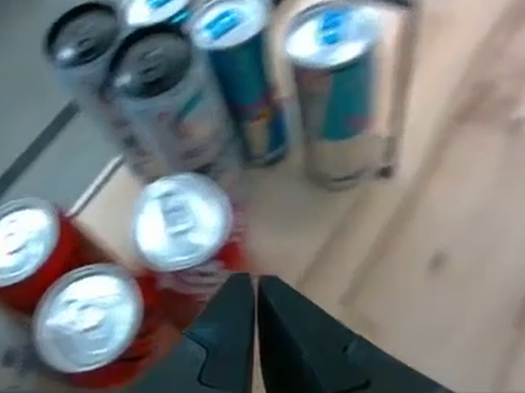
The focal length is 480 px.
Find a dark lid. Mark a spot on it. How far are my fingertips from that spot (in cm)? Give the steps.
Where the fingertips would meet: pixel (254, 294), depth: about 11.0 cm
Dark lid: pixel (85, 28), depth: about 29.5 cm
Ahead = object depth - fingertip depth = 29.5 - 11.0 = 18.5 cm
Right of the fingertips: about -8.7 cm
Down from the fingertips: about -13.1 cm
Distance = sqrt(ahead^2 + right^2 + down^2) = sqrt(18.5^2 + (-8.7)^2 + (-13.1)^2) = 24.3 cm
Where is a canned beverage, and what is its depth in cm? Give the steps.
Pixel: (187, 229)
Edge pixels: (147, 266), (241, 220)
Size in the image = sqrt((241 - 147)^2 + (266 - 220)^2) = 105 px
Physical size: about 5.3 cm
Distance from the camera = focal length * physical size / size in the image = 480 * 5.3 / 105 = 24.2 cm
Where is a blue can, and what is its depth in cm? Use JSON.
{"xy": [230, 20], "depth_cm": 29.5}
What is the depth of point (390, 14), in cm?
49.7
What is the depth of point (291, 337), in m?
0.074
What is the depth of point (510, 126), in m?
0.405
